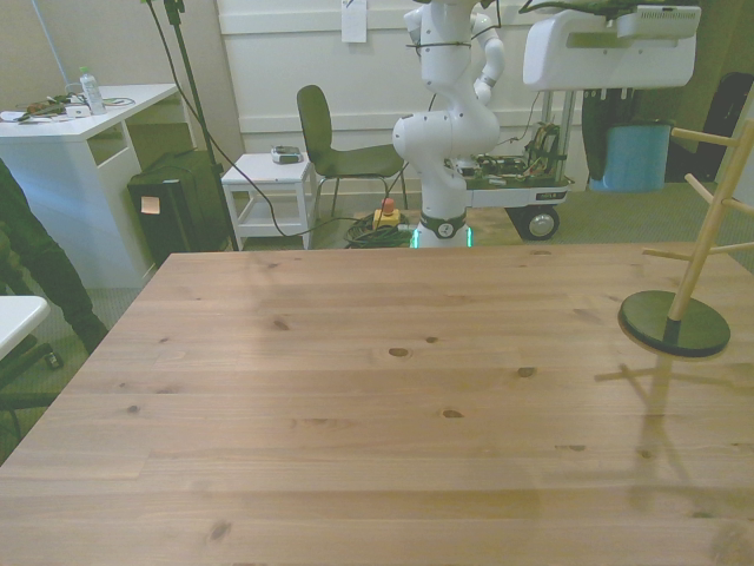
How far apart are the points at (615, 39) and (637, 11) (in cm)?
3.0
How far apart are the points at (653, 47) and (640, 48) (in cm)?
1.7
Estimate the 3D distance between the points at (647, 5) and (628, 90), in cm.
8.1
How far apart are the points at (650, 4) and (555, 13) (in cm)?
10.3
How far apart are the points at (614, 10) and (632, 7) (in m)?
0.02
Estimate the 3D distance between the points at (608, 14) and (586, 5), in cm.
3.5
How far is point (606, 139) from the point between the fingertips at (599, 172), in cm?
4.0
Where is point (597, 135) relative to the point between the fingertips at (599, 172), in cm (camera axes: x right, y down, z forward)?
-1.5, -3.6, -2.7
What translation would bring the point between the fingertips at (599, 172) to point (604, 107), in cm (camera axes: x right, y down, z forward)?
-1.0, -6.4, -3.5
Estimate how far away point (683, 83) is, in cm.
52.3
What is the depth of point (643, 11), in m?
0.47
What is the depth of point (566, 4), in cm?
45.8
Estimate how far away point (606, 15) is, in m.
0.47
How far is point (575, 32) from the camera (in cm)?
47.6
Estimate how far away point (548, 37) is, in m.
0.47
